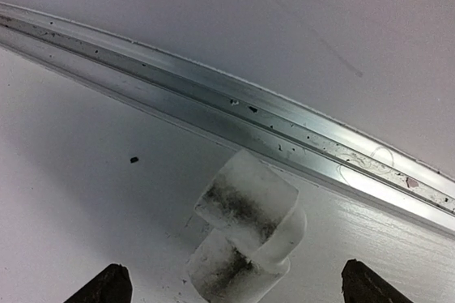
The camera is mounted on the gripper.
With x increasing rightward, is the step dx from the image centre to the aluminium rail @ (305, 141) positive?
yes
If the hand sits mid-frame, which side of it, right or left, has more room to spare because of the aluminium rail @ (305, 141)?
left
